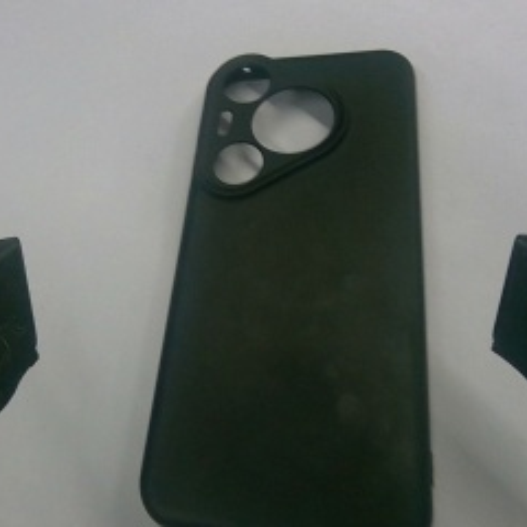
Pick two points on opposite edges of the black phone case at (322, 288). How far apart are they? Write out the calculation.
Actual size ≈ 7.6 cm
Opposite edges: (174, 288), (422, 288)
Apparent size = 422 - 174 = 248 px
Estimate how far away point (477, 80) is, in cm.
17.4
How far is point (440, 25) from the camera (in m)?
0.188
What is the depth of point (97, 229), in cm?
18.2
